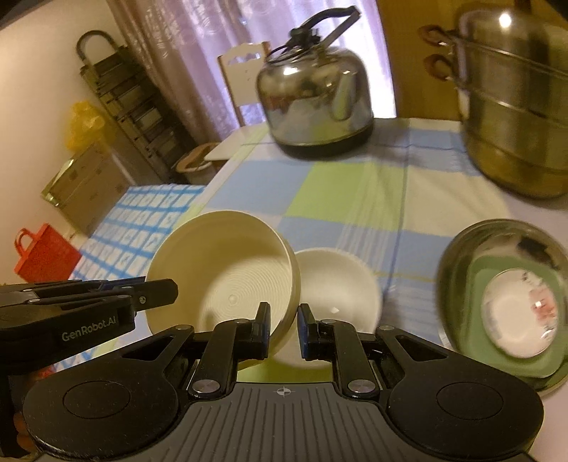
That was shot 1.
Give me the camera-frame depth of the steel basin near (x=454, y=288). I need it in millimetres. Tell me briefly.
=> About 220 millimetres.
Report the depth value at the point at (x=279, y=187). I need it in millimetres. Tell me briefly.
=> Maybe 451 millimetres.
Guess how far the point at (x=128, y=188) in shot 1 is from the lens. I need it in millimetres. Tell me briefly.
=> Estimated at 1457 millimetres.
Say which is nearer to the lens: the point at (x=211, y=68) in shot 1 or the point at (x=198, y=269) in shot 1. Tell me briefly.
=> Should be the point at (x=198, y=269) in shot 1.
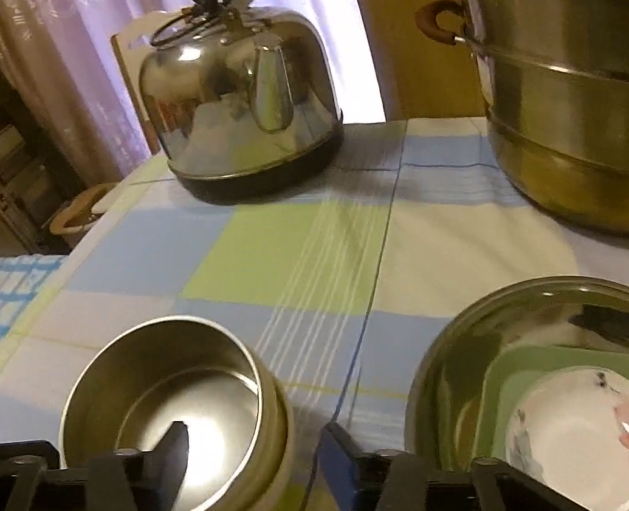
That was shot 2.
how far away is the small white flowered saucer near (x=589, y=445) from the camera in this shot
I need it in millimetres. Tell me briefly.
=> 208 millimetres from the camera.
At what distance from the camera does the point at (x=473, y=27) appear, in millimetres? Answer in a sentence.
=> The depth is 337 millimetres.
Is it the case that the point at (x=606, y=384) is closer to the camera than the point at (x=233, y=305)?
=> Yep
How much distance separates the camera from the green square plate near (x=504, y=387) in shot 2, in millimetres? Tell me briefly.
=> Roughly 245 millimetres.
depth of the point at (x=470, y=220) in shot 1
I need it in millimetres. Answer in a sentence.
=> The depth is 287 millimetres.
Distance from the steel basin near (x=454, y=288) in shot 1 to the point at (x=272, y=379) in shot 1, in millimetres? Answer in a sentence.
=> The distance is about 205 millimetres.
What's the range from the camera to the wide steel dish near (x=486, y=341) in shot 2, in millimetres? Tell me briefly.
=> Approximately 263 millimetres.
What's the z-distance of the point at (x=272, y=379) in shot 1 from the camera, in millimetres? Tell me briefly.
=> Somewhere near 246 millimetres.
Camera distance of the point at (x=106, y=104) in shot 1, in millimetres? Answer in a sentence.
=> I'd estimate 1431 millimetres.
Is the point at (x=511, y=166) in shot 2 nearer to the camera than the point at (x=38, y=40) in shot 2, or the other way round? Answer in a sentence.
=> The point at (x=511, y=166) in shot 2 is closest.
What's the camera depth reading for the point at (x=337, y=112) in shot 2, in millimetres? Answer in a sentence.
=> I'd say 524 millimetres.
